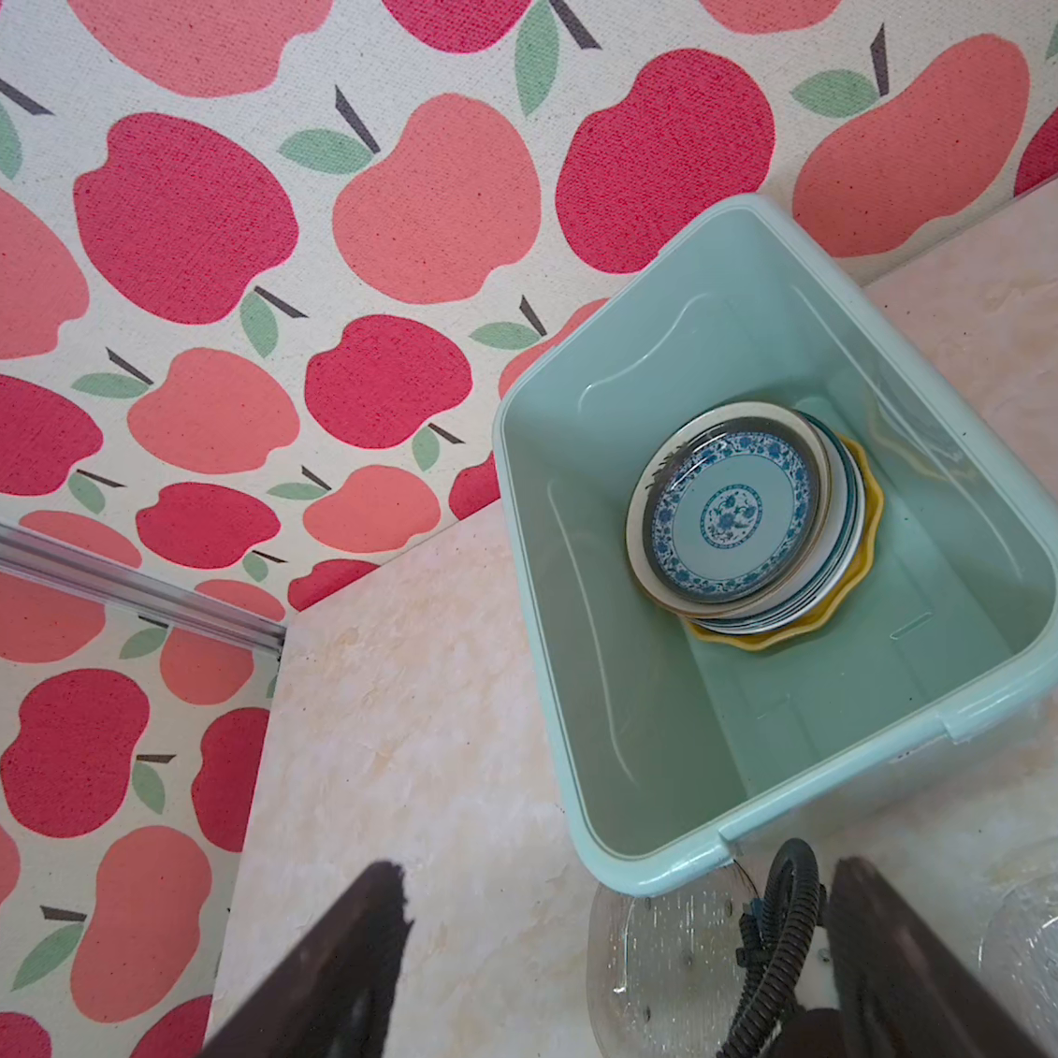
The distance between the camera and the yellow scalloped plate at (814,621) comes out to 45.8 centimeters.
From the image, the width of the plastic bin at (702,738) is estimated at 25.7 centimeters.
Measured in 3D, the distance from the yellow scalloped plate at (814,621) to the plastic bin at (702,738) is 11.4 centimeters.
